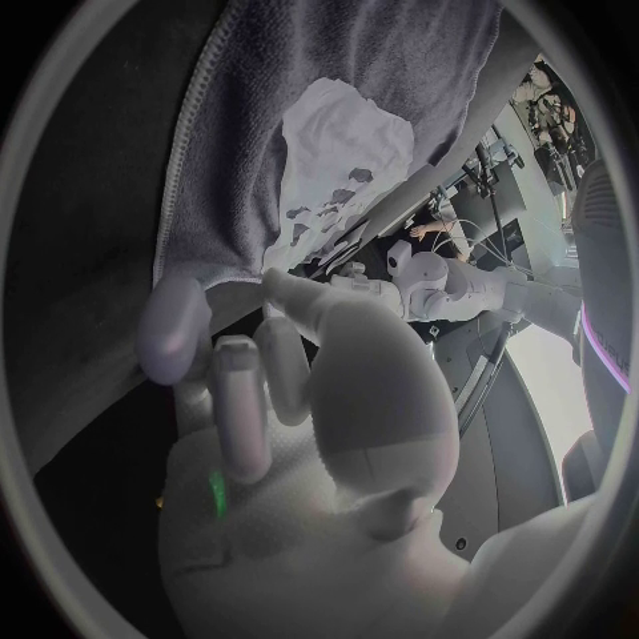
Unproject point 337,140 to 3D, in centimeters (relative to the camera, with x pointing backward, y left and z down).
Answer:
(-10.5, -1.7, -10.3)

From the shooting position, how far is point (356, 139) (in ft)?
0.371

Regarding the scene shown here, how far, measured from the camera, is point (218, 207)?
9.5 cm

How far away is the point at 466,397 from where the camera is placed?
0.596m

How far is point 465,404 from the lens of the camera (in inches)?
23.11

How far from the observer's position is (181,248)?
10.1 cm

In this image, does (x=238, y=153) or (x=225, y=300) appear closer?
(x=238, y=153)

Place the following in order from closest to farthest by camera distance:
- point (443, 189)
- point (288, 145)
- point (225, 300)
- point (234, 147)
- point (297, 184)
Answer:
point (234, 147)
point (288, 145)
point (297, 184)
point (225, 300)
point (443, 189)

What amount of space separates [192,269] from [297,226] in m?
0.118

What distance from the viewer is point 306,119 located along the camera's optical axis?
3.03 inches

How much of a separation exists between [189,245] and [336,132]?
119 millimetres

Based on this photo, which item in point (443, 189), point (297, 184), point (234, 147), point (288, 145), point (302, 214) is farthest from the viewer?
point (443, 189)

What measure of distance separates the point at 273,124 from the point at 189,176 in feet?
0.148

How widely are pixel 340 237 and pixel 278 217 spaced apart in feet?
0.784

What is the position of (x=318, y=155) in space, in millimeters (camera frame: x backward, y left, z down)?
(-111, -4, -96)

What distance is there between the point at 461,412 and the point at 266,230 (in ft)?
2.949

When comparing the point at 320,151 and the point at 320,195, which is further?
the point at 320,195

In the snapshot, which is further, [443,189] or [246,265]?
[443,189]

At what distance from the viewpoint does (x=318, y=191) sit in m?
0.155

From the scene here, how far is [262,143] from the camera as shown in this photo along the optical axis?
6.8cm

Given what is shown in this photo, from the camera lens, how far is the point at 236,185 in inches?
3.35

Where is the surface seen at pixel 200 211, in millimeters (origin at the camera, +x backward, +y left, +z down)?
(-88, 68, -52)

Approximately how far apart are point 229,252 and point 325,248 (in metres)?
0.241
